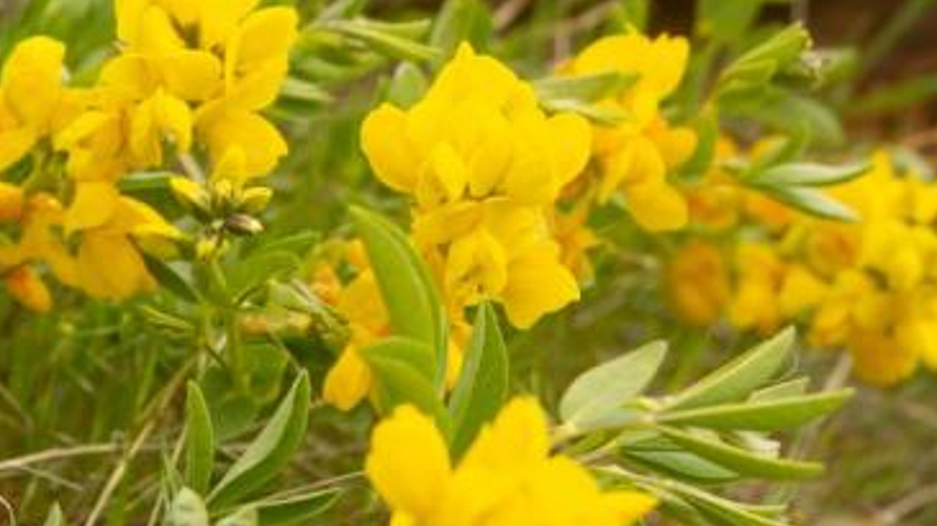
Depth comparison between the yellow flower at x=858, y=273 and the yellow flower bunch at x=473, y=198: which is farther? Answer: yellow flower
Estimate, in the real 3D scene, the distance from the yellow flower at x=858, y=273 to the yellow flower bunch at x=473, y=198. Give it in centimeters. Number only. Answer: 21.4
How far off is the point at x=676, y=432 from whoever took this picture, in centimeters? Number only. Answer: 73.1
